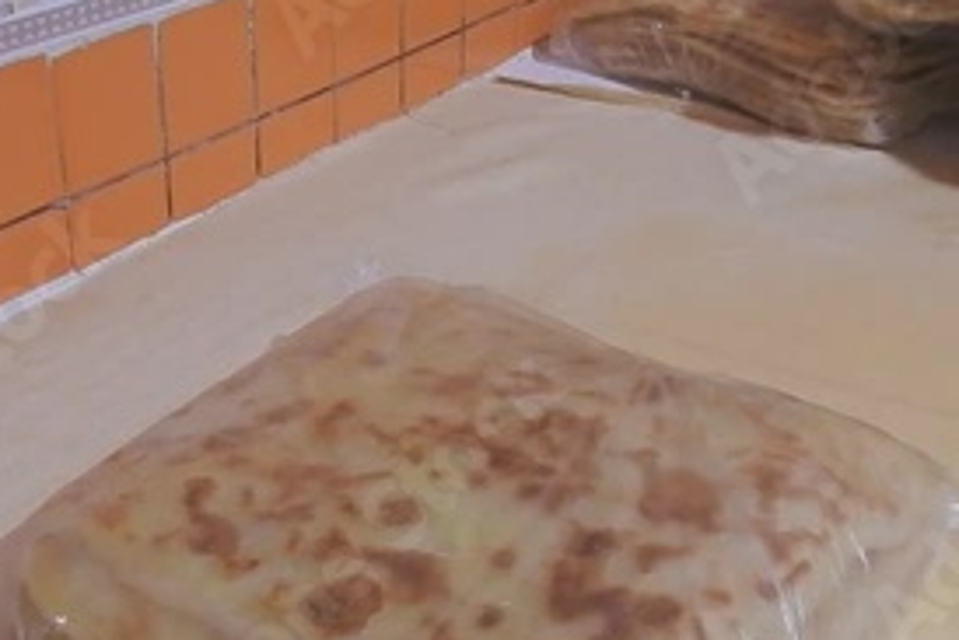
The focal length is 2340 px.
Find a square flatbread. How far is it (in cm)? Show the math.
Pixel: (477, 603)
Edges: (22, 610), (925, 561)
Size in the image = √((925 - 22)² + (610 - 561)²) = 904 px
Real size ≈ 30.9 cm
Depth = focal length × real size / size in the image = 2340 × 30.9 / 904 = 80.0 cm
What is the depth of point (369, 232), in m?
1.194
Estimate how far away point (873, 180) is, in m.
1.268
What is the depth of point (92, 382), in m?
1.046
